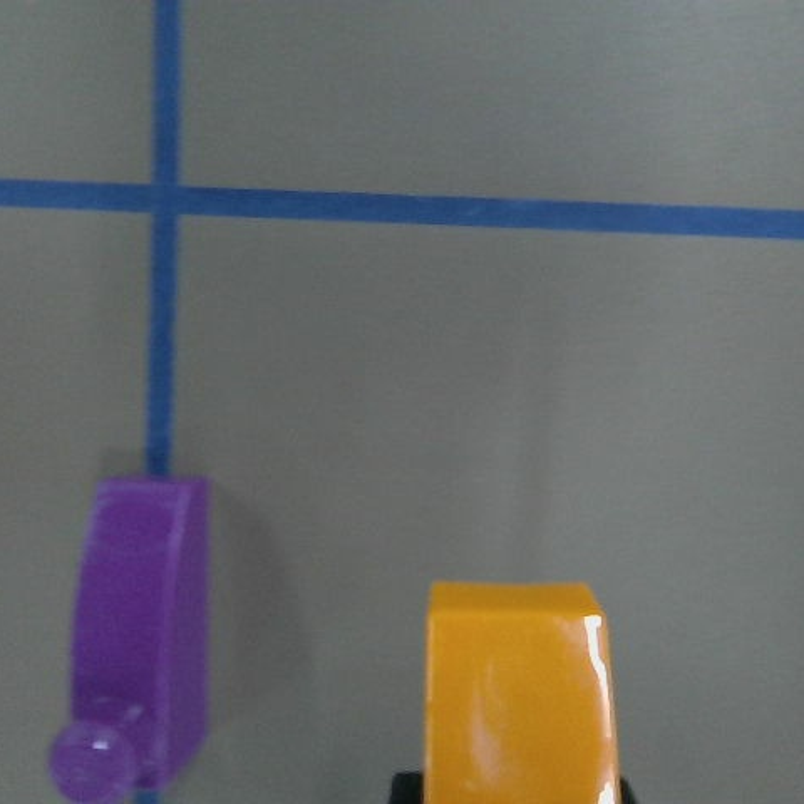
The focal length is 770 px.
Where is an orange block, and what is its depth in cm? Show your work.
Pixel: (521, 727)
Edge pixels: (426, 693), (612, 693)
Span in pixels = 612 - 426 = 186 px
Actual span: about 3.3 cm
Depth = focal length * actual span / span in pixels = 770 * 3.3 / 186 = 13.7 cm
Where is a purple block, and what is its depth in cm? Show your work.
Pixel: (138, 727)
Edge pixels: (74, 638), (206, 644)
Span in pixels = sqrt((206 - 74)^2 + (644 - 638)^2) = 132 px
Actual span: about 4.4 cm
Depth = focal length * actual span / span in pixels = 770 * 4.4 / 132 = 25.7 cm
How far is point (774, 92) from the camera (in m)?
0.260
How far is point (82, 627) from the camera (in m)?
0.245
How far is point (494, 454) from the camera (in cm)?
27.0
